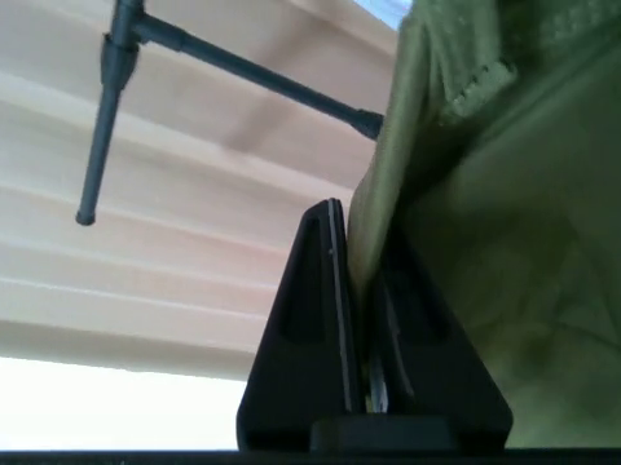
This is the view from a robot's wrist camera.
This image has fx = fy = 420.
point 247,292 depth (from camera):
1143 mm.
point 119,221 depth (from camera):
895 mm.
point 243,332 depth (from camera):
1241 mm.
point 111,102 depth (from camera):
453 mm.
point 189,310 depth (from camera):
1106 mm.
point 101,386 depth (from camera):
1133 mm.
